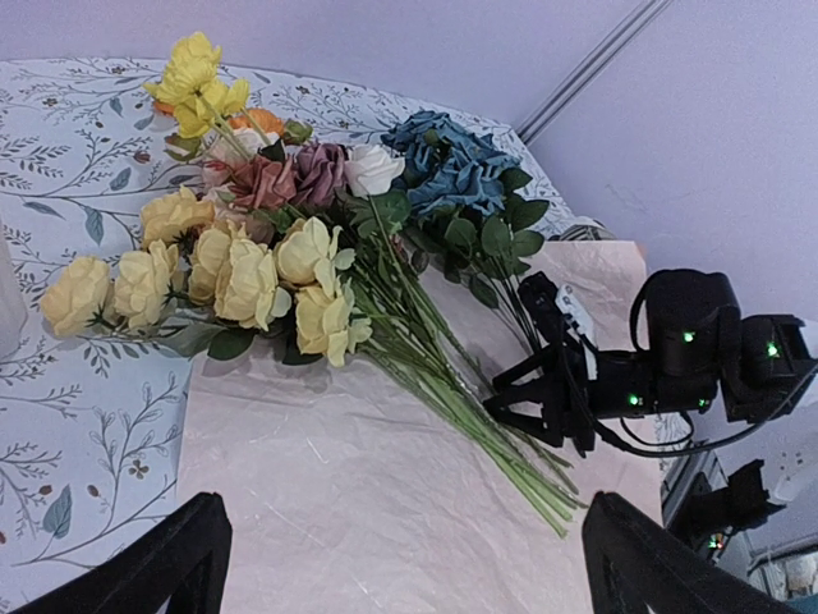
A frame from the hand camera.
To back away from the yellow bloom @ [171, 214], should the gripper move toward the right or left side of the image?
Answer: Right.
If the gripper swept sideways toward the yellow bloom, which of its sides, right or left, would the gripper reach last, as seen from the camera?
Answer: Left.
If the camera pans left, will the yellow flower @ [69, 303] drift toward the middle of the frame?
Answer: Yes.
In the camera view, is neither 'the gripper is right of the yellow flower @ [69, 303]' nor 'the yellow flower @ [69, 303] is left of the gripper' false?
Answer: Yes.
